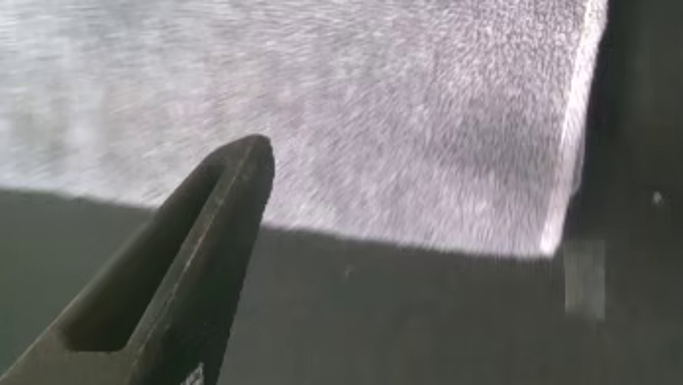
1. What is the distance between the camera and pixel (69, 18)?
0.224m
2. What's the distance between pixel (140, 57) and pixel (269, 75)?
0.045m
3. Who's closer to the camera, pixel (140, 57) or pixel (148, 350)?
pixel (148, 350)
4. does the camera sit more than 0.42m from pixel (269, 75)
no
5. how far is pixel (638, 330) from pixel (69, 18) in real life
0.219m
